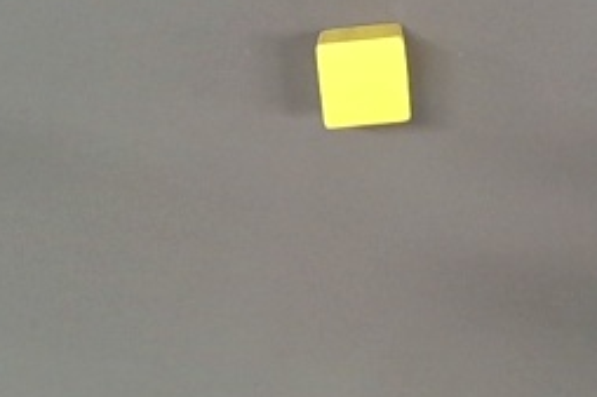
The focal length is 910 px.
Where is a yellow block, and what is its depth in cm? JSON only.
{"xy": [363, 59], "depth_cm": 51.0}
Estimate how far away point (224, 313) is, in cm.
60.2
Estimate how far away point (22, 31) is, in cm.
55.2
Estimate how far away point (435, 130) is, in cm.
57.0
